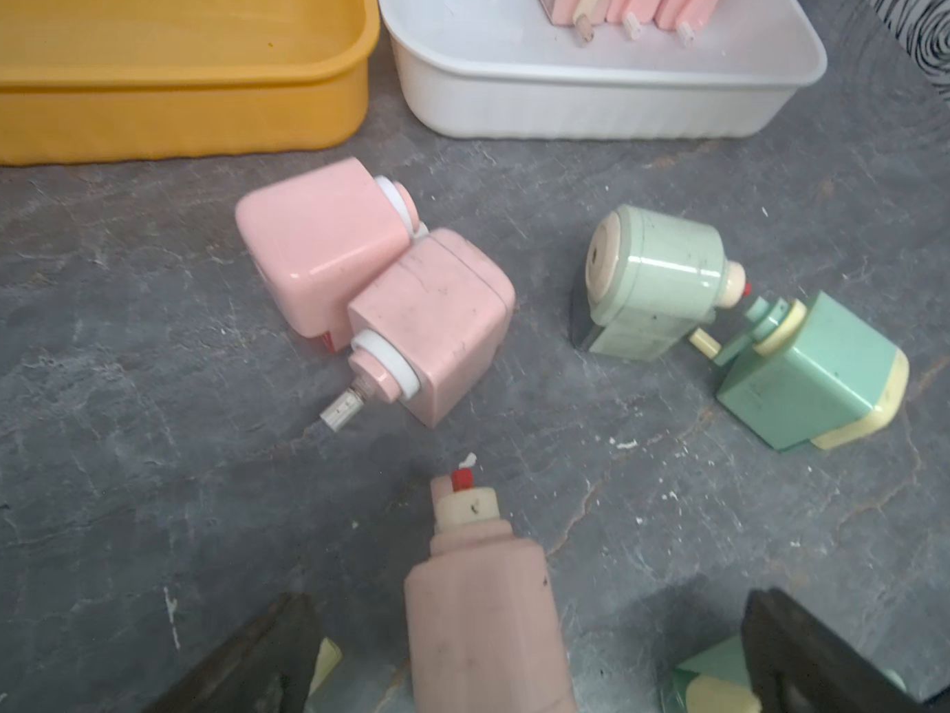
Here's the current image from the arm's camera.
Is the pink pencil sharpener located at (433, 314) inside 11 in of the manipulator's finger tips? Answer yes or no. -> Yes
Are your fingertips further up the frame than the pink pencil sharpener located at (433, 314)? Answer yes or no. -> No.
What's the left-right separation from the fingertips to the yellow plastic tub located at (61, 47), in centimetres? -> 30.6 cm left.
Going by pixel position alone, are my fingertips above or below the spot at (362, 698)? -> The fingertips appear above the spot at (362, 698) in the image.
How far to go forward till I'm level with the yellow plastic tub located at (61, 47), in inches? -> 11.5 in ahead.
